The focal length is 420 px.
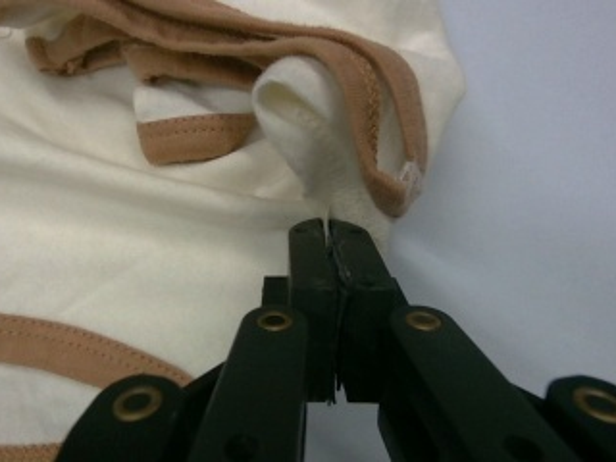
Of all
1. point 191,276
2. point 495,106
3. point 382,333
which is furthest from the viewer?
point 495,106

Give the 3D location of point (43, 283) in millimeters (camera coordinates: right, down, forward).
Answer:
(-72, 14, 110)

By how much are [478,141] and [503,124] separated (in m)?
0.01

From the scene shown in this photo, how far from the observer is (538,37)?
0.14 metres

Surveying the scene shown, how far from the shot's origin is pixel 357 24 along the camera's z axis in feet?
0.42

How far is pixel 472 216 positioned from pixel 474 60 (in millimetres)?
55

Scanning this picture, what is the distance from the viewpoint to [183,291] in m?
0.11

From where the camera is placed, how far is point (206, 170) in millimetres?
122

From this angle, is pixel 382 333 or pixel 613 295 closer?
pixel 382 333

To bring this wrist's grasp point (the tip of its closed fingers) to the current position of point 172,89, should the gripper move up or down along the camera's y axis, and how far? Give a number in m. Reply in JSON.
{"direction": "up", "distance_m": 0.049}

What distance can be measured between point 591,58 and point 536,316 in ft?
0.30

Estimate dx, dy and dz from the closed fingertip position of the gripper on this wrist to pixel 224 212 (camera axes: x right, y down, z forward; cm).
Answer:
(-2.7, -1.1, 0.3)

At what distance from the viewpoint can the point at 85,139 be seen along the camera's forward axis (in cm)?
12.9

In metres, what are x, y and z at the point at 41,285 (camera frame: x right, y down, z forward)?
(-0.072, 0.015, 0.110)

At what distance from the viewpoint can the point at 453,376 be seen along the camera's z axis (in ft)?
0.19

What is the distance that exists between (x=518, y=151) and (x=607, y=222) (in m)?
0.03

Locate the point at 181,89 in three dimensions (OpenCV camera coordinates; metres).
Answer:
(-0.038, -0.043, 0.124)

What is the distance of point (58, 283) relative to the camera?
11.0 centimetres

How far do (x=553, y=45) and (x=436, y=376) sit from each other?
135 mm

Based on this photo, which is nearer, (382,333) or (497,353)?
(382,333)

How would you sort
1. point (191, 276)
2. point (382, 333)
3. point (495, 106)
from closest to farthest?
point (382, 333) < point (191, 276) < point (495, 106)

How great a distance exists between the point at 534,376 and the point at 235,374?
0.286ft

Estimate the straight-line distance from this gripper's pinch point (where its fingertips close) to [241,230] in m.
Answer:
0.02

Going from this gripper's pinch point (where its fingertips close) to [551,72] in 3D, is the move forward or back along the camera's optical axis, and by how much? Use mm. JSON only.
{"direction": "forward", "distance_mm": 27}

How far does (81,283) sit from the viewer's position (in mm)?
110

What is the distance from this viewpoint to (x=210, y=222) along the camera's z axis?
0.12 metres
